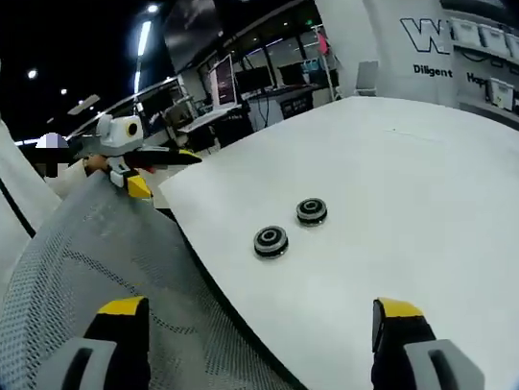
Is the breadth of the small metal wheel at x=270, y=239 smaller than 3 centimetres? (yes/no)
No
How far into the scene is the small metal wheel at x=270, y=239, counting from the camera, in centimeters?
The small metal wheel at x=270, y=239 sits about 25.5 centimetres away.
